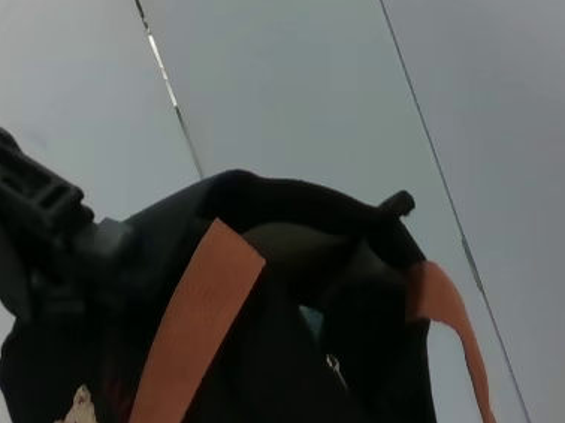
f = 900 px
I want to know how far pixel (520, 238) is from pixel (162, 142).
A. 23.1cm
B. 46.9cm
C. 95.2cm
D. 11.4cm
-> B
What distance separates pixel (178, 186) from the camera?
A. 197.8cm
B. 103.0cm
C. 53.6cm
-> B
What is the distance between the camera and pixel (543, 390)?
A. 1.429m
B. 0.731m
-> B
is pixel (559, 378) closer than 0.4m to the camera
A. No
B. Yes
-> A
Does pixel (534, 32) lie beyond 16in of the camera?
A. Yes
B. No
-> A
